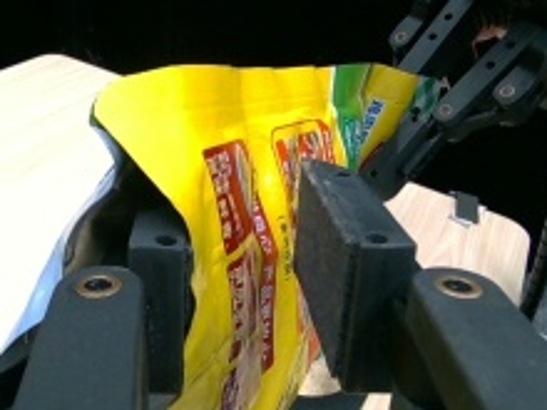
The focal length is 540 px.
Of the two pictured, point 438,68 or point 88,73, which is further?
point 88,73

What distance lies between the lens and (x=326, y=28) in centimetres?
120.4

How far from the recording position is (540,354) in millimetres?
64

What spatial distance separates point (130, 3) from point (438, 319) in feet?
4.74

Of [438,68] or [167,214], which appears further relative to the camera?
[438,68]

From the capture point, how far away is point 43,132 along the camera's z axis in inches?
20.66

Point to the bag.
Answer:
[244, 180]

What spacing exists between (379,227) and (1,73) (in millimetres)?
649

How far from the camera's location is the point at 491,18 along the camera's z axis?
0.25m

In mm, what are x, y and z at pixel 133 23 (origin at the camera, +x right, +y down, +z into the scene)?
(-369, -475, 1378)

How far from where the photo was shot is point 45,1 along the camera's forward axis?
140.6 centimetres

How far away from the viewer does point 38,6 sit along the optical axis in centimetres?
139.7

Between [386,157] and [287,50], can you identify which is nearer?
[386,157]

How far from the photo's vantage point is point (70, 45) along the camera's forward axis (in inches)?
56.49

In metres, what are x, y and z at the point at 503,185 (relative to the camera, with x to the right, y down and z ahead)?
(0.488, -0.043, 1.221)

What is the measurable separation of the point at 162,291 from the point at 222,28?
4.249ft

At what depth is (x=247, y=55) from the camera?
1.30 metres

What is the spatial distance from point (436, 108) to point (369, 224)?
154 mm
